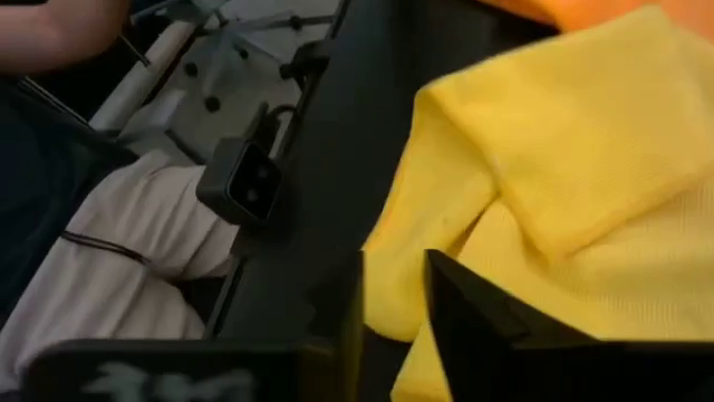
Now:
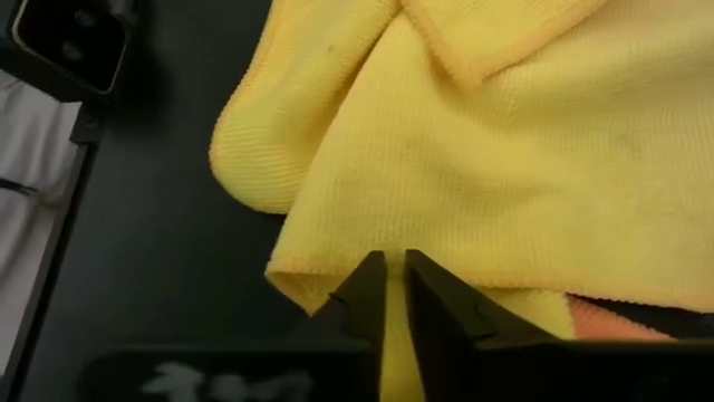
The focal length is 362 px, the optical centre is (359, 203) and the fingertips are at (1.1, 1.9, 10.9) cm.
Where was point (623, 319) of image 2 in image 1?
out of view
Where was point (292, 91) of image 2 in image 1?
[415, 250]
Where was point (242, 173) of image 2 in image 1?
[375, 308]
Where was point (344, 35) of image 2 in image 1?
[455, 215]
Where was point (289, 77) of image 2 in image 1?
[411, 239]
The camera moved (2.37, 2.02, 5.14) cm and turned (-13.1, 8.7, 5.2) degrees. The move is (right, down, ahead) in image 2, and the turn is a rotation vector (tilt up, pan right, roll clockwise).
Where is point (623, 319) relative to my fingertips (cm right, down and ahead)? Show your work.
Same point in image 1: out of view, so can't triangulate
Estimated depth ~ 10.6 cm
Right of the camera = (x - centre x) * depth / focal length = (623 - 359) * 10.6 / 362 = 7.7 cm
Down from the camera = (y - centre y) * depth / focal length = (319 - 203) * 10.6 / 362 = 3.4 cm
From the fingertips = (right, down, depth) - fingertips = (7.7, 3.4, 10.6) - (1.1, 1.9, 10.9) = (6.6, 1.5, -0.3) cm
Between the fingers? no
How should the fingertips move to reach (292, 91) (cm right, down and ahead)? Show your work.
Same point in image 1: (415, 250)
Lens distortion: small
Without the rotation = (415, 250) rotated by (13.1, -8.7, -5.2) degrees = (360, 164)
Disparity in y = 164 - 91 = 73 px
Pixels from centre = 164 - 203 = -39 px
Depth = (focal length * move down - pixels from centre * move ahead) / disparity = (362 * 2.02 - (-39) * 5.14) / 73 = (731.24 - (-200.46)) / 73 = 931.7 / 73 = 12.8 cm
Right of the camera = (x - centre x) * depth / focal length = (292 - 359) * 12.8 / 362 = -2.4 cm
Down from the camera = (y - centre y) * depth / focal length = (91 - 203) * 12.8 / 362 = -4.0 cm
From the fingertips = (right, down, depth) - fingertips = (-2.4, -4.0, 12.8) - (1.1, 1.9, 10.9) = (-3.5, -5.9, 1.9) cm
Between the fingers? no
